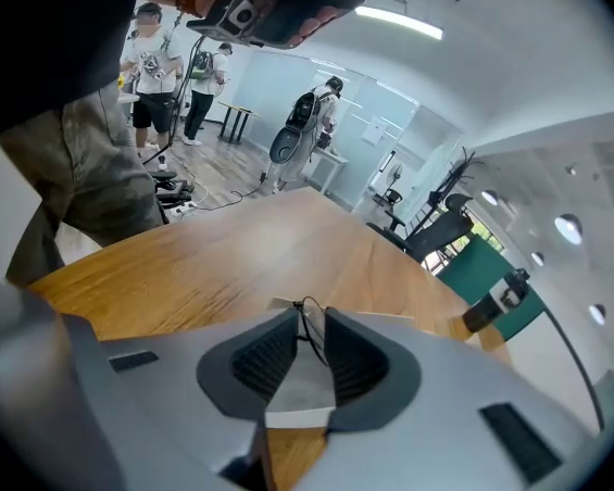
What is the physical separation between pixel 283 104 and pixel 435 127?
3069 mm

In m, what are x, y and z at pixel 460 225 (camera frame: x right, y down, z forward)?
(1.050, -0.115, 0.862)

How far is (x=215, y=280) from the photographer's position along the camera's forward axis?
0.167 metres

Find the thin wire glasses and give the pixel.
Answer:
(311, 331)

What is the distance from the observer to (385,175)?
3822mm

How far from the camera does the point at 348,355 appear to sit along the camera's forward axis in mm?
81

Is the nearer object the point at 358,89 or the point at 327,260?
the point at 327,260

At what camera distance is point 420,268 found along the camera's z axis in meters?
0.446

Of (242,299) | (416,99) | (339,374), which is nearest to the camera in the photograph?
(339,374)

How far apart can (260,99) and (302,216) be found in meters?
4.020

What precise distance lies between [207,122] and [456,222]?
494.5 centimetres

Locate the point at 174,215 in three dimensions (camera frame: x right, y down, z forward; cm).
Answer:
(-100.4, -20.5, 102.8)

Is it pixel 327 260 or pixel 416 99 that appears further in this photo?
pixel 416 99

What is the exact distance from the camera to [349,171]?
2.790m

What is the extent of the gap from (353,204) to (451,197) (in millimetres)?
2099

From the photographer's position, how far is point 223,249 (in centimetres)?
20.0

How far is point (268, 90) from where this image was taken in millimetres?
2564

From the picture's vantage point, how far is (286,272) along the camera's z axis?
0.742ft
